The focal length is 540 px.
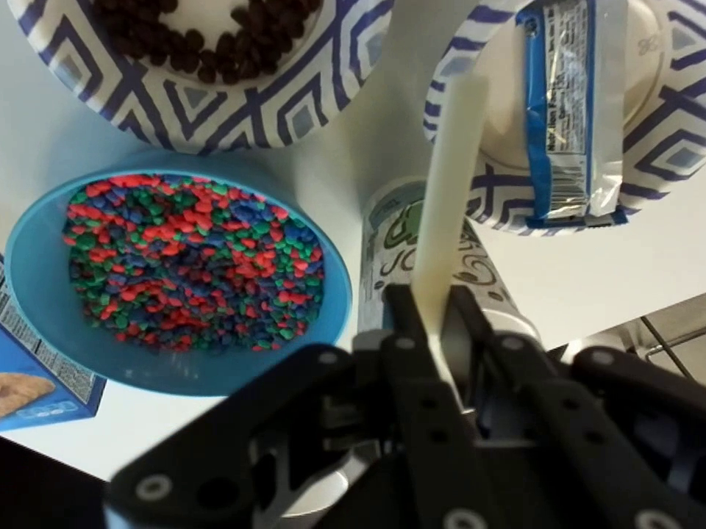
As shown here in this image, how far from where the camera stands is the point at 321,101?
243 millimetres

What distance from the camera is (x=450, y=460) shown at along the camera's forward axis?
82 mm

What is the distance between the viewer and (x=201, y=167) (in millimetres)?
231

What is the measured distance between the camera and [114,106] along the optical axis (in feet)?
0.77

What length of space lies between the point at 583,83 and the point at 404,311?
17.2cm

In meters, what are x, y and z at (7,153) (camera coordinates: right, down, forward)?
(-0.185, -0.060, 0.281)

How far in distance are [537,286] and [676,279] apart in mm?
103

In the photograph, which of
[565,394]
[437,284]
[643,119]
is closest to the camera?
[565,394]

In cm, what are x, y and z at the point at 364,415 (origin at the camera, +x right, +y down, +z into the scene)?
(0.3, 3.4, 12.3)

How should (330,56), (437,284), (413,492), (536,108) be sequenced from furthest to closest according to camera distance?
(536,108) > (330,56) > (437,284) > (413,492)

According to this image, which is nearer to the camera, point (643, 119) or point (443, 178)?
point (443, 178)

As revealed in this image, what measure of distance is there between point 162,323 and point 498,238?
223 mm

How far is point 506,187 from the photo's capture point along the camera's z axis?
310 millimetres

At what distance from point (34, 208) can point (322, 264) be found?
143 millimetres

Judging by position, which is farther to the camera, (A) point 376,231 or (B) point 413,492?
(A) point 376,231

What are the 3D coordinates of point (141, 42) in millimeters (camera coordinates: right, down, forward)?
(-95, -100, 239)

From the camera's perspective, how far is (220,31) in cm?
24.8

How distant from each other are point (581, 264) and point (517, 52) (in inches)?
6.87

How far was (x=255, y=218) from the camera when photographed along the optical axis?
275 millimetres

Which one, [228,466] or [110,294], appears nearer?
[228,466]

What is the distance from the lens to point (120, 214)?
0.895 feet

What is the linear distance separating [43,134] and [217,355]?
164mm

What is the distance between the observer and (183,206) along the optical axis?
0.900 feet
